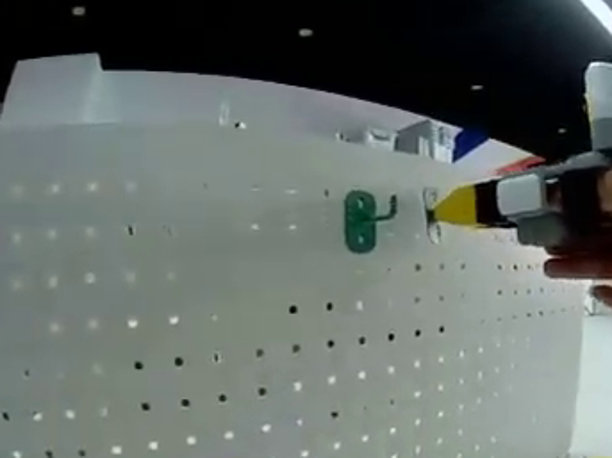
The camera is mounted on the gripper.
How far away from the viewer does the point at x=184, y=316 sit (centimetres)? Roughly is fine.

21 centimetres

What distance is the point at x=541, y=59 from the camera at (centimetres)? Roughly is fine.

251 centimetres

Out of the point at x=386, y=343 and the point at x=504, y=143, which one is the farther away?

the point at x=504, y=143

Give me the depth of the point at x=132, y=191. Give it in centimetres. Roughly is fine.

21 centimetres

